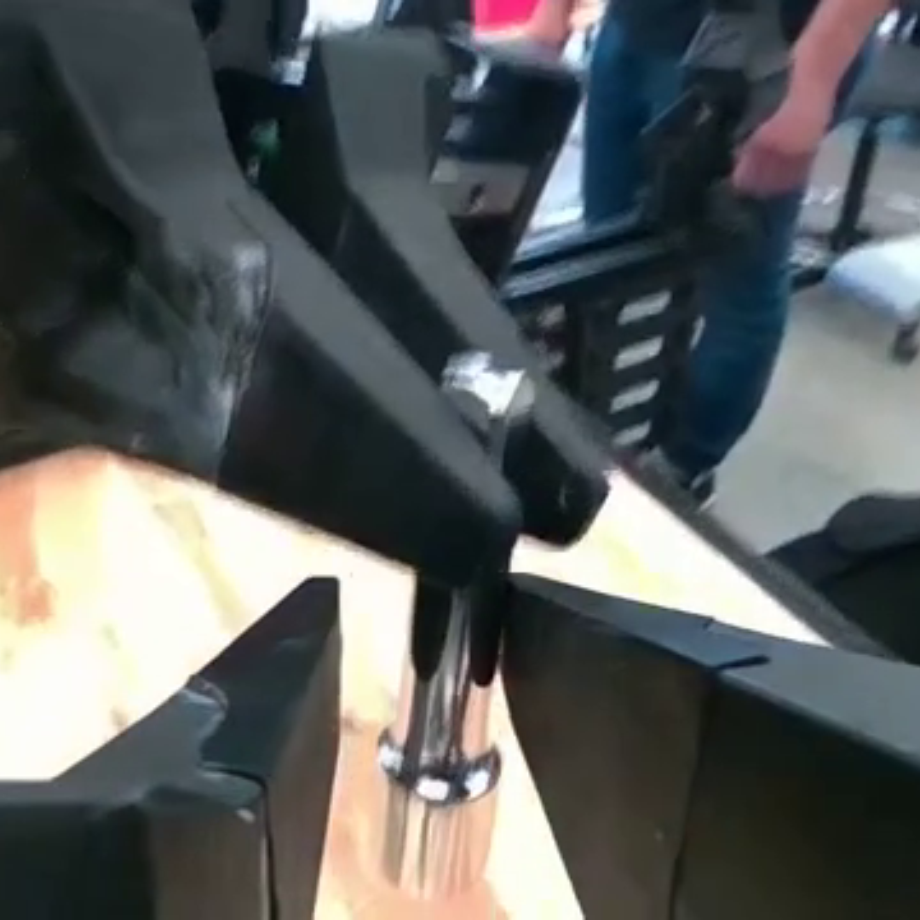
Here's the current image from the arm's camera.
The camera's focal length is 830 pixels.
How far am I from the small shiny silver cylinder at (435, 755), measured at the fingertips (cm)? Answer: 1.8
